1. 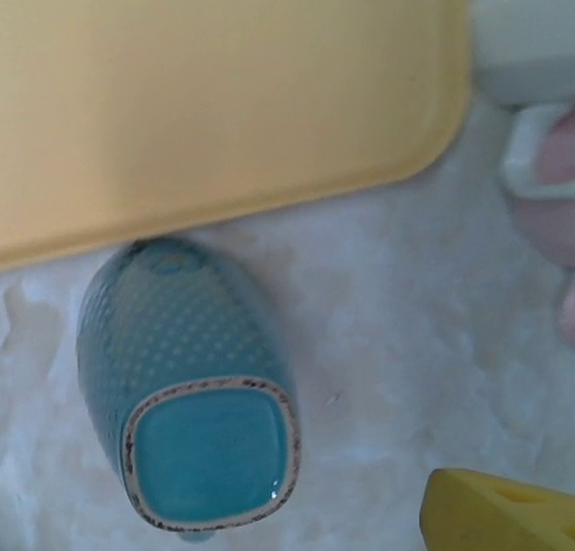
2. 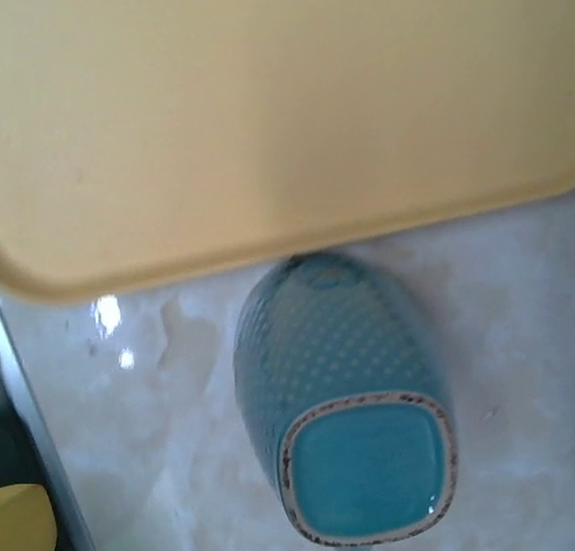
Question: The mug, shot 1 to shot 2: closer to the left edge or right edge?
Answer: right edge

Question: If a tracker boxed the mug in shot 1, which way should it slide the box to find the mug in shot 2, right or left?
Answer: right

